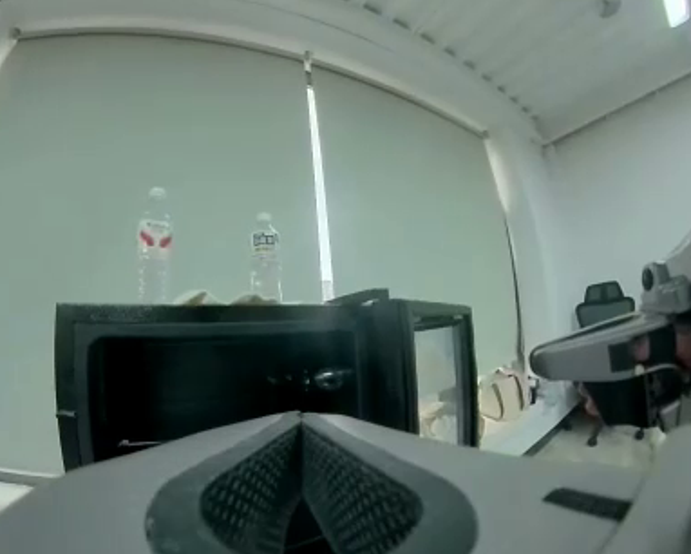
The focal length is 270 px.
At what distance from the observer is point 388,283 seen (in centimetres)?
142.9

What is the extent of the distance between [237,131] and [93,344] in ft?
4.15

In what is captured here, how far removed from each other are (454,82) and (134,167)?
93.37 inches

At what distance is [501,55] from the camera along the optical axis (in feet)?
5.83

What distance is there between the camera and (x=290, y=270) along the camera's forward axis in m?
1.16

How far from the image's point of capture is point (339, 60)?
4.943 feet

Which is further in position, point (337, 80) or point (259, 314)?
point (337, 80)

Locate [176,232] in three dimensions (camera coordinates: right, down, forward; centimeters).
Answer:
(-66.7, -18.0, 93.8)

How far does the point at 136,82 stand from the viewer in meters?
0.92

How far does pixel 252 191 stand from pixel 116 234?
0.61 metres

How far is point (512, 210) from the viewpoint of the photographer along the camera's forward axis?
7.294 feet

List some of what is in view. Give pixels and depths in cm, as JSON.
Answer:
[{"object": "dark label", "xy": [265, 243], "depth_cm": 53.2}, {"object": "red label", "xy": [156, 247], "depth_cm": 38.0}]

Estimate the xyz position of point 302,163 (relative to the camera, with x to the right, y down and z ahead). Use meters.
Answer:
(-0.204, -0.578, 1.307)

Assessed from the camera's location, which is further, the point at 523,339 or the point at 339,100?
the point at 523,339

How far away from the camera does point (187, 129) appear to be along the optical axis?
3.369 feet

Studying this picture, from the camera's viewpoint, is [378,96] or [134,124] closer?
[134,124]

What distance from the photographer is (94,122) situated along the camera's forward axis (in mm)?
802

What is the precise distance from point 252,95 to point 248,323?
144.9cm
